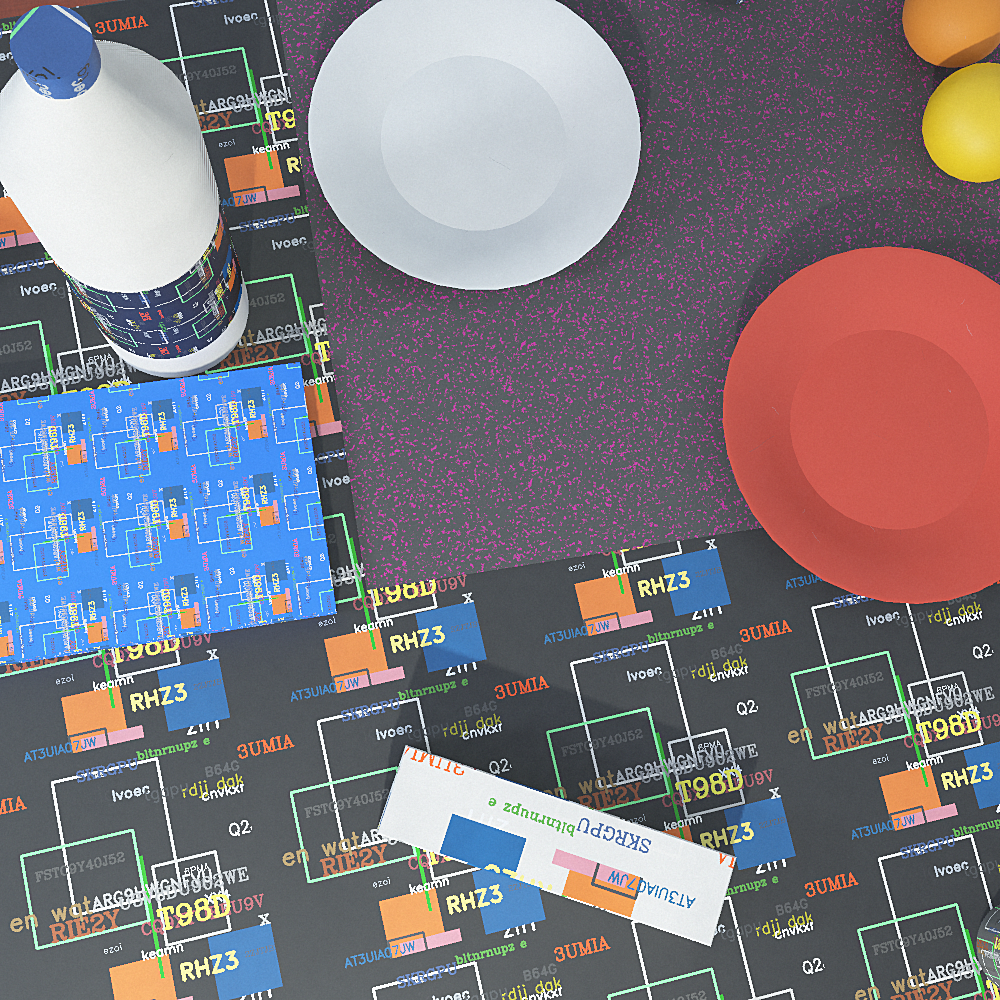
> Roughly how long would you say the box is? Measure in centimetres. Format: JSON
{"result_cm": 19.1}
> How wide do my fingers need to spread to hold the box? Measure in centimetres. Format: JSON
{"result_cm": 4.8}
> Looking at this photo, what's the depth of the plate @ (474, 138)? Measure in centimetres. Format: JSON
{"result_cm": 83.4}
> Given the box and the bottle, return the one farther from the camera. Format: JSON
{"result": "box"}
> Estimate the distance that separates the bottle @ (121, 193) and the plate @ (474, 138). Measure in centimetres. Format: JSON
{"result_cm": 32.7}
